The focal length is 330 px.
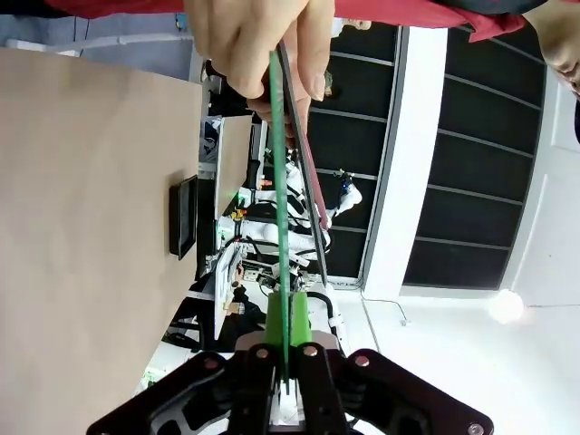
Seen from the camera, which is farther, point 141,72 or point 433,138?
point 433,138

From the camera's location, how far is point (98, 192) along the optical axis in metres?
0.40

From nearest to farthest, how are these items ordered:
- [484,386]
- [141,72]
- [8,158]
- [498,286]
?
1. [8,158]
2. [141,72]
3. [484,386]
4. [498,286]

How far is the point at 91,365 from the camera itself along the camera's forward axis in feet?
1.27

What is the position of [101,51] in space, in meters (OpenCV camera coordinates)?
(-1.039, -0.950, 1.435)

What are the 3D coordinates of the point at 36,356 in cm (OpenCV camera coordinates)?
(-28.0, 14.9, 26.4)

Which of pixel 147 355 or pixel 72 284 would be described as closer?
pixel 72 284

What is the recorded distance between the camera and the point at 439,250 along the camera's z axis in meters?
5.18

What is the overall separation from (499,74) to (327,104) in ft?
9.60

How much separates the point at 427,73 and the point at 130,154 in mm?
4540

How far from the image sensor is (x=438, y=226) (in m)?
5.03

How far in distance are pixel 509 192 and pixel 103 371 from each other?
19.904ft

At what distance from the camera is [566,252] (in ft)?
12.58

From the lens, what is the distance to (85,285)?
0.38 m

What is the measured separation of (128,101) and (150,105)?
8.9 cm

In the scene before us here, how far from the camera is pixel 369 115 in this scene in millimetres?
4512

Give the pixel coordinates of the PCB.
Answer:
(282, 226)

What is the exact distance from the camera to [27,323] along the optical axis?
0.833ft
